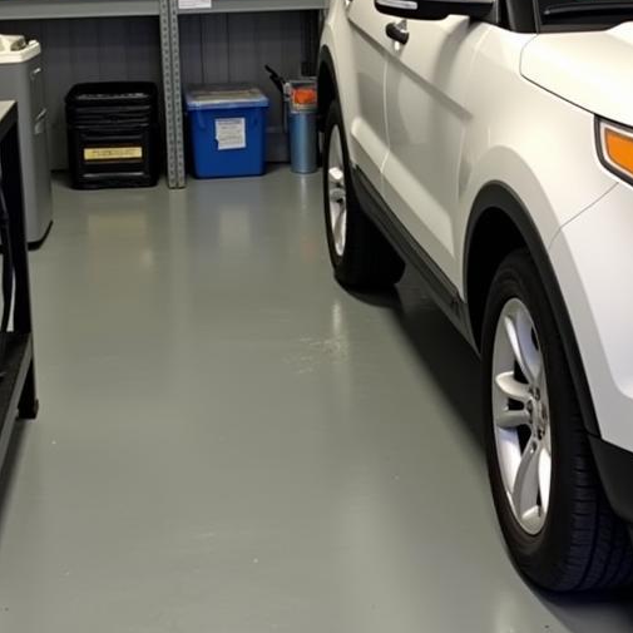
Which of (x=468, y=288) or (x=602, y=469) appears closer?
(x=602, y=469)

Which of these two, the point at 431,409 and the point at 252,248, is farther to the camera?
the point at 252,248

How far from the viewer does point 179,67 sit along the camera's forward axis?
691 cm

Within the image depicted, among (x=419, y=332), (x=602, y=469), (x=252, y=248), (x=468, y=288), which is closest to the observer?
(x=602, y=469)

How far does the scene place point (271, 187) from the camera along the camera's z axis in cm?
674

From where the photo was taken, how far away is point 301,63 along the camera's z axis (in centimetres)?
747

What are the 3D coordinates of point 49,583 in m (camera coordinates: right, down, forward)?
(-0.59, 0.59, 2.95)

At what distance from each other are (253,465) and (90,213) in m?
3.08

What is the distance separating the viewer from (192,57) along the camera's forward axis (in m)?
7.34

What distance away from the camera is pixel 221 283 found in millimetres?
5109

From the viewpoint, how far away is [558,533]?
2610 mm

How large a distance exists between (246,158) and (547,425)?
178 inches

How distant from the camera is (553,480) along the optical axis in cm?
257

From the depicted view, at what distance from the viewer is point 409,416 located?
380 cm

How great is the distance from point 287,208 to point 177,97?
979mm

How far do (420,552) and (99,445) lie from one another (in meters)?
1.06

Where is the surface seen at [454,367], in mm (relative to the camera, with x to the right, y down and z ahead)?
(433, 160, 4141)

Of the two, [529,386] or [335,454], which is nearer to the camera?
[529,386]

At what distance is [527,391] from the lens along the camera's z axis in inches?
109

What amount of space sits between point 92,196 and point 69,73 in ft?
3.19

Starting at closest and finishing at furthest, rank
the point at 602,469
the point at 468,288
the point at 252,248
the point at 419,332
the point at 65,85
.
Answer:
the point at 602,469
the point at 468,288
the point at 419,332
the point at 252,248
the point at 65,85

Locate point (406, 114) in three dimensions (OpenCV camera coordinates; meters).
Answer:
(0.25, -0.56, 3.61)

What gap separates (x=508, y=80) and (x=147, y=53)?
4.88 m
